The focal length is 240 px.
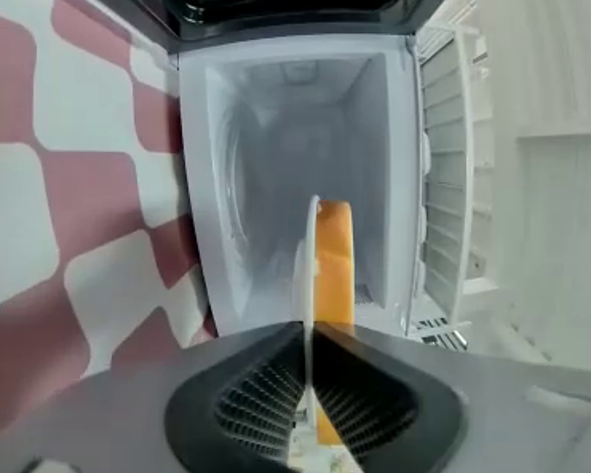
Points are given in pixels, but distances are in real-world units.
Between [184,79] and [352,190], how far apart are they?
13.64 inches

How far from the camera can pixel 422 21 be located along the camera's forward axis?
135 millimetres

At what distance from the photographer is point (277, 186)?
1.594 ft

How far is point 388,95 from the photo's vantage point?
19.2 centimetres

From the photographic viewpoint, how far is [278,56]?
0.192 metres

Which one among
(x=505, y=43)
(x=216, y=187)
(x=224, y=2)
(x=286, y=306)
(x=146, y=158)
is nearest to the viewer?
(x=224, y=2)

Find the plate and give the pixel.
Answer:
(304, 266)

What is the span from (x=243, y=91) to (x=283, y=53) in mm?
129

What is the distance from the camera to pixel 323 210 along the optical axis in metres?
0.132

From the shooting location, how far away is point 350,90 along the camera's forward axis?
0.328m

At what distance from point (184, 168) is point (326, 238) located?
206 mm

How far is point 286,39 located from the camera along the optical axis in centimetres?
17.6

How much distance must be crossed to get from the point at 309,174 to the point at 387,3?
35.7 centimetres

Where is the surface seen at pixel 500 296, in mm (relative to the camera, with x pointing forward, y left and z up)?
(1886, -1971, -647)

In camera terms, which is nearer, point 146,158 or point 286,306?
point 146,158

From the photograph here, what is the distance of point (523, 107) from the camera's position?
4.605 feet

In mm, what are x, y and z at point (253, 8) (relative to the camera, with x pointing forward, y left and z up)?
(136, 36, 173)
